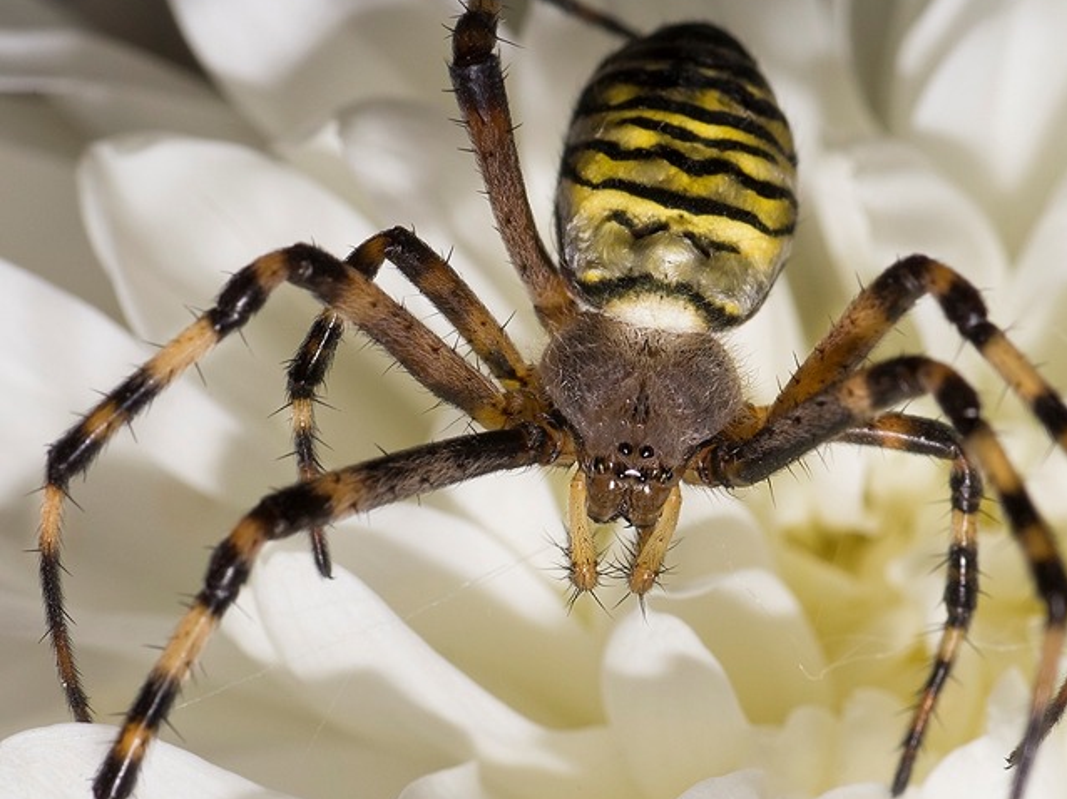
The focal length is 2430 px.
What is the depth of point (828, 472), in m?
0.058
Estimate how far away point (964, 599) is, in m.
0.053
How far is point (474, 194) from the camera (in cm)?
6.0
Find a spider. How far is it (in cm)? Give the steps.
Location: (616, 380)
Edges: (56, 447), (1009, 346)
Span in the image = sqrt((1009 - 56)**2 + (447 - 346)**2) = 958 px
Real span ~ 2.3 cm
Depth = focal length * real span / span in the image = 2430 * 2.3 / 958 = 5.8 cm
